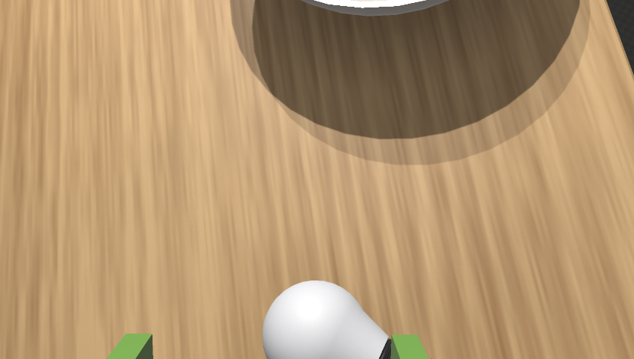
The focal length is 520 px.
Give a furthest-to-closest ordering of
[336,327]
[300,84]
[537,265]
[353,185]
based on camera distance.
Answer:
[300,84] > [353,185] > [537,265] > [336,327]

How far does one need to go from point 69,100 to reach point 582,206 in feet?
0.94

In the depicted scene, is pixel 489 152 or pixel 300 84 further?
pixel 300 84

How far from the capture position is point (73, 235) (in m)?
0.28

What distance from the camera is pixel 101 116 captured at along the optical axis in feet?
0.99

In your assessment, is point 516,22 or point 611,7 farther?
point 611,7

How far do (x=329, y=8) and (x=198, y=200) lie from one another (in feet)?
0.39

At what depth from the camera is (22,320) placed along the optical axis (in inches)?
10.86

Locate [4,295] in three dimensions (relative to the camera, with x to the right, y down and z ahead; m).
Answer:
(-0.170, 0.063, 0.282)

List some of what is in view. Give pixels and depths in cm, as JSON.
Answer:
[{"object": "bulb", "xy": [321, 325], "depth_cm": 20.7}]

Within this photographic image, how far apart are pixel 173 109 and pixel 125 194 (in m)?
0.06

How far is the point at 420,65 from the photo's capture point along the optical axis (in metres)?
0.28

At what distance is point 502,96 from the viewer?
267mm

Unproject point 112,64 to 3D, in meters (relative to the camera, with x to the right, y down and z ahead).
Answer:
(-0.122, -0.069, 0.311)

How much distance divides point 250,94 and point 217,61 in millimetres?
30

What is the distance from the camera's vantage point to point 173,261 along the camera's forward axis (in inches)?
10.69

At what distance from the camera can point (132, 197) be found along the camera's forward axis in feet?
0.94

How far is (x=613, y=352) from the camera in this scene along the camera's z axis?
228 mm
